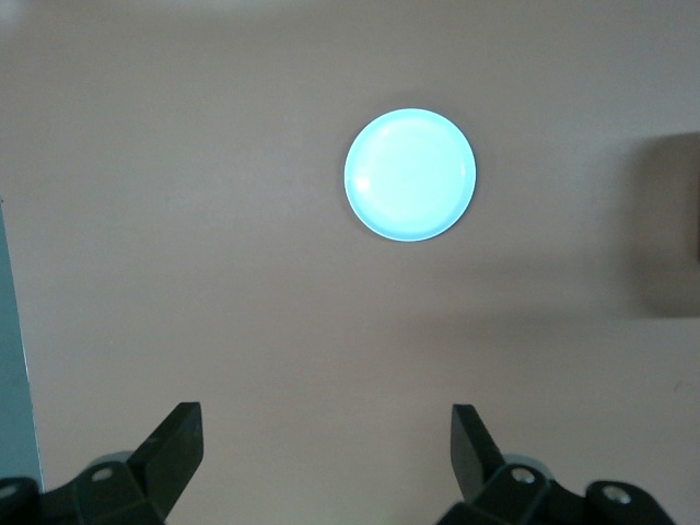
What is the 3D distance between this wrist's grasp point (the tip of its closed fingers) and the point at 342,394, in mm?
521

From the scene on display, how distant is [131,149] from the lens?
25.73 inches

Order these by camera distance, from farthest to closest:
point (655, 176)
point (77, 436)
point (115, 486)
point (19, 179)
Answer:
point (77, 436), point (19, 179), point (655, 176), point (115, 486)

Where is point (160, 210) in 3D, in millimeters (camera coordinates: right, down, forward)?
(-302, -89, 661)

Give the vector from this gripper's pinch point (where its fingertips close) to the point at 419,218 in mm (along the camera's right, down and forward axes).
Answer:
(106, -133, 452)

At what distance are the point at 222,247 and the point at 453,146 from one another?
37.6 centimetres

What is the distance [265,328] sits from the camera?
2.187ft

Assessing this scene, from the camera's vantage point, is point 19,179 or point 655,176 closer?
point 655,176

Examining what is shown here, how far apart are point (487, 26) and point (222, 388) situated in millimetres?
672

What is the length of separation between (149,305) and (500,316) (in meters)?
0.551

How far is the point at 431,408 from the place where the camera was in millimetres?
656

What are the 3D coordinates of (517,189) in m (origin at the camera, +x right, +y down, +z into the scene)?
(0.236, -0.111, 0.605)

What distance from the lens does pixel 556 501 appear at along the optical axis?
100 millimetres

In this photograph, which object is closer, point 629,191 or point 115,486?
point 115,486

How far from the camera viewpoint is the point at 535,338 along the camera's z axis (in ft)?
2.060

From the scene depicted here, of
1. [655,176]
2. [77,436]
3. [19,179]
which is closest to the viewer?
[655,176]

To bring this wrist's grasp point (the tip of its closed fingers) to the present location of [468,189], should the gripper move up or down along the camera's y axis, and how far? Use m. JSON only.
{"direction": "up", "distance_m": 0.172}

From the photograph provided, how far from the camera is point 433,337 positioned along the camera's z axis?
64.2cm

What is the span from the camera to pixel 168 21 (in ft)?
2.051

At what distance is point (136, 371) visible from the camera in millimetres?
697

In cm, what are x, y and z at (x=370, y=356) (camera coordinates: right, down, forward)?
(2.6, 13.7, 65.5)

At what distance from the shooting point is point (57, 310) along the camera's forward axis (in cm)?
69.8

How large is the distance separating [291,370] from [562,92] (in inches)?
22.39

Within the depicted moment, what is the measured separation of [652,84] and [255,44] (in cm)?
55.8

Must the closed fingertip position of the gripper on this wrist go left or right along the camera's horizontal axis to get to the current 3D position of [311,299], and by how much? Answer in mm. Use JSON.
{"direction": "left", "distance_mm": 55}

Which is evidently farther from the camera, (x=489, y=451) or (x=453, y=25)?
(x=453, y=25)

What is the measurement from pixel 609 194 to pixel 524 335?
0.234 m
